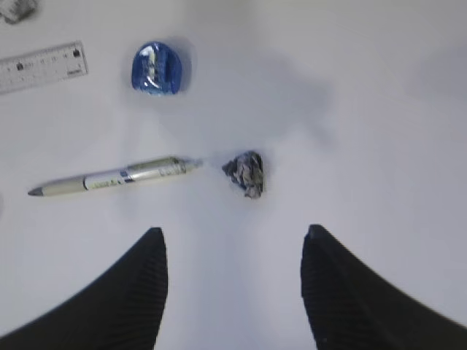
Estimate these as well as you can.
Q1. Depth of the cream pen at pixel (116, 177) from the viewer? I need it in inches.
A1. Somewhere near 11.5 inches.

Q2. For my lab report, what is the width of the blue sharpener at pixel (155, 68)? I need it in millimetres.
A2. The blue sharpener at pixel (155, 68): about 38 millimetres.

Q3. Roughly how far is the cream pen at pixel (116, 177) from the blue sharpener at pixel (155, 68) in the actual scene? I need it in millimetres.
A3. About 93 millimetres apart.

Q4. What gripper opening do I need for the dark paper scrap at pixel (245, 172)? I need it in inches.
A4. Just about 1.2 inches.

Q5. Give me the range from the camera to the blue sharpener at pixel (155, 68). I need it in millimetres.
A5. Roughly 275 millimetres from the viewpoint.

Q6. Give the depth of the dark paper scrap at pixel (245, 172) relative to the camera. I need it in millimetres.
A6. I'd estimate 264 millimetres.

